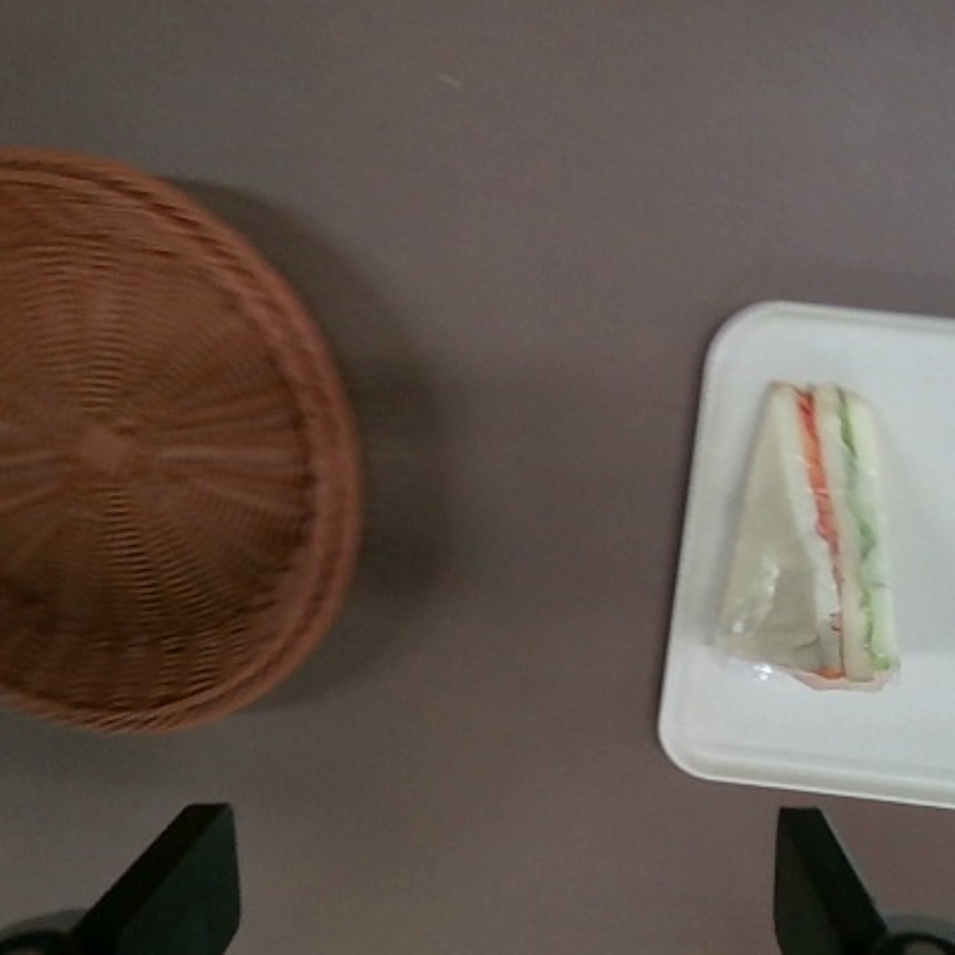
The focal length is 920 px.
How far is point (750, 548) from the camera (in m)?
0.48
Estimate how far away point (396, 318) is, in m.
0.46
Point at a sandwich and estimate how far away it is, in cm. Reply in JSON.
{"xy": [821, 539], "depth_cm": 46.1}
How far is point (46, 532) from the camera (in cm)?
50.3
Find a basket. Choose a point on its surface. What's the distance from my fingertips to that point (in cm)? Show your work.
Where the fingertips would meet: at (514, 818), depth ≈ 16.3 cm
Basket: at (79, 432), depth ≈ 48.5 cm
Ahead = object depth - fingertip depth = 48.5 - 16.3 = 32.2 cm
Right of the fingertips ≈ -25.4 cm
Down from the fingertips ≈ -10.1 cm
Distance = sqrt(ahead^2 + right^2 + down^2) = sqrt(32.2^2 + (-25.4)^2 + (-10.1)^2) = 42.2 cm
